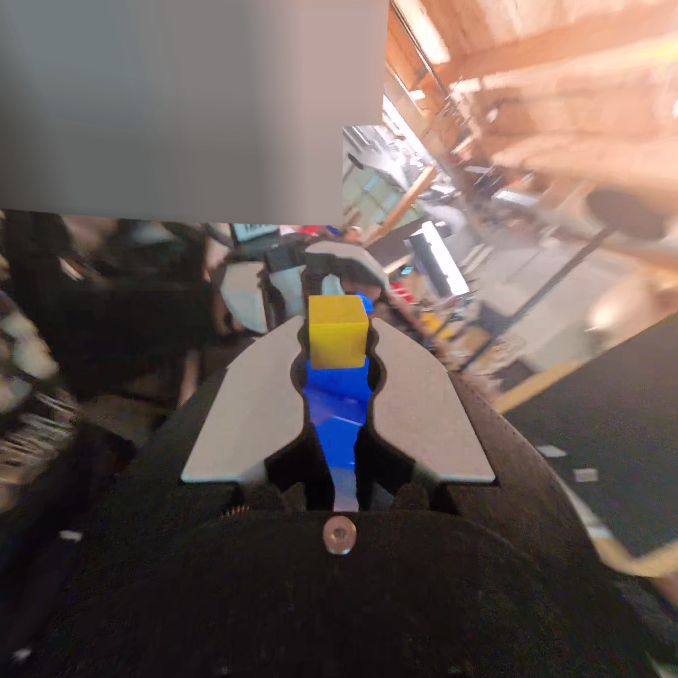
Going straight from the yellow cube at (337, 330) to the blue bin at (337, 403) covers 47.4 cm.
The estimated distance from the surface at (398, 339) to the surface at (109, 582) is 9.6 cm.
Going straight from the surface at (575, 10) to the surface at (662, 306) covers 435.4 cm.
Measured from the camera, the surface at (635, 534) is 43.8 cm away.
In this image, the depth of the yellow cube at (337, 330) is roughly 11.7 cm.
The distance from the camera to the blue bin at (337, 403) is 57.2 cm.
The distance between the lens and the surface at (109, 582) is 4.7 cm.
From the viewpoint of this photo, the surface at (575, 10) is 236.9 cm away.
